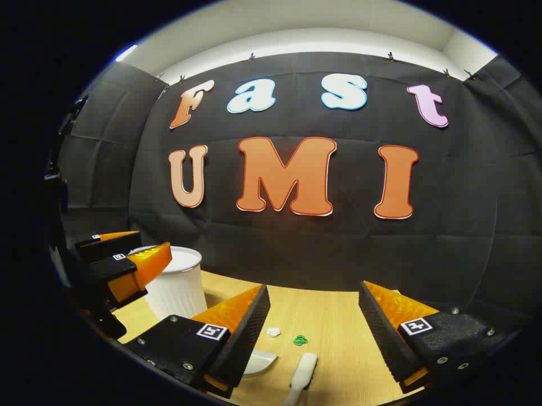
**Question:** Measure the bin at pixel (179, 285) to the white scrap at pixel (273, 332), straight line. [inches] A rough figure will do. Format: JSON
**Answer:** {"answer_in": 11}

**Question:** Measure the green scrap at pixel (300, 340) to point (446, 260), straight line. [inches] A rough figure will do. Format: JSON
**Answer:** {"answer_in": 28}

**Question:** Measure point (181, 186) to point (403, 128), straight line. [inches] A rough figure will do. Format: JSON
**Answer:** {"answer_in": 44}

